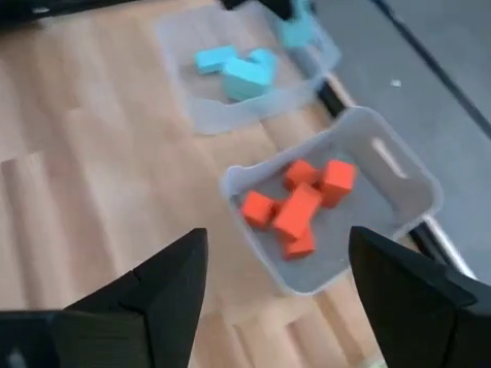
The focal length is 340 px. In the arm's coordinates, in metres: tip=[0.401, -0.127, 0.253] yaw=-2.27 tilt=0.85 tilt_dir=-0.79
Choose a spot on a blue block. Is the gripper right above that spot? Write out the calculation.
Blue block: pixel (210, 59)
Where the gripper would land: (236, 322)
Offset right in the picture: about -0.045 m
Offset up in the picture: about 0.342 m
Picture right, in the arm's axes = (cos(yaw), sin(yaw)) = (cos(-2.27), sin(-2.27)) = (-0.644, -0.765)
Picture up, in the arm's axes = (-sin(yaw), cos(yaw)) = (0.765, -0.644)
Move = offset right * picture right + offset up * picture up = -0.045 * (-0.644, -0.765) + 0.342 * (0.765, -0.644) = (0.291, -0.186) m
Target = tip + move = (0.401, -0.127) + (0.291, -0.186) = (0.692, -0.313) m
Distance to move = sqrt(0.291^2 + (-0.186)^2) = 0.345 m
Lined up (within 0.02 m)? 0.345 >= 0.02, so no
